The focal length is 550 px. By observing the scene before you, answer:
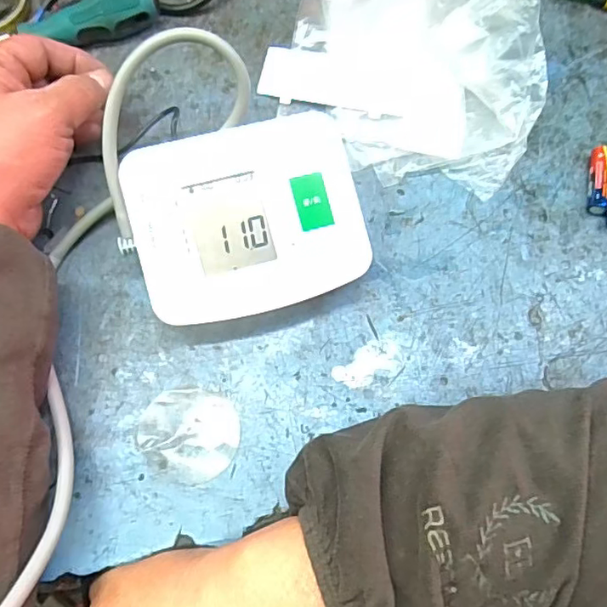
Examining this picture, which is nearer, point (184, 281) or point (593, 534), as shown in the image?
point (593, 534)

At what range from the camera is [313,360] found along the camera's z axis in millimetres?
335

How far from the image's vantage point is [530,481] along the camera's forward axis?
0.771 feet

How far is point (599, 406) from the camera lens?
0.256m

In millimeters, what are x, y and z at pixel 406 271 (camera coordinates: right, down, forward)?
(67, -21, 356)

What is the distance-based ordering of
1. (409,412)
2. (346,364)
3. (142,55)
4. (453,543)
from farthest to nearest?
(346,364)
(142,55)
(409,412)
(453,543)

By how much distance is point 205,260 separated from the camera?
0.316 m

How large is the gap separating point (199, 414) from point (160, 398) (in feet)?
0.082

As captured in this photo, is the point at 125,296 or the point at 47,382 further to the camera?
the point at 125,296

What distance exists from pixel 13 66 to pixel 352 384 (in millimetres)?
270

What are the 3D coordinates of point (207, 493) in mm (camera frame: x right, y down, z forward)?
(-53, 104, 309)

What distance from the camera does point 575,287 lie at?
353 mm

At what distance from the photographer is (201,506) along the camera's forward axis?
12.10 inches

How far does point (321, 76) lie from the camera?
1.310 ft

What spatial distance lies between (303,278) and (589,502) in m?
0.179

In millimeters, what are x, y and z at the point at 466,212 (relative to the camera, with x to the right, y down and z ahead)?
(111, -62, 369)

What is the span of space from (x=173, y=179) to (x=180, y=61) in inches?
5.78

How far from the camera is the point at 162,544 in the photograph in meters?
0.301

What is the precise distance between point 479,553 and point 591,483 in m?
0.056

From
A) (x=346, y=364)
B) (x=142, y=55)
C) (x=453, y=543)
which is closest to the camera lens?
(x=453, y=543)

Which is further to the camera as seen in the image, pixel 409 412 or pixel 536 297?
pixel 536 297

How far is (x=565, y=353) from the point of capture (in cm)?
33.9

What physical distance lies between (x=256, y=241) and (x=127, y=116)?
159 mm
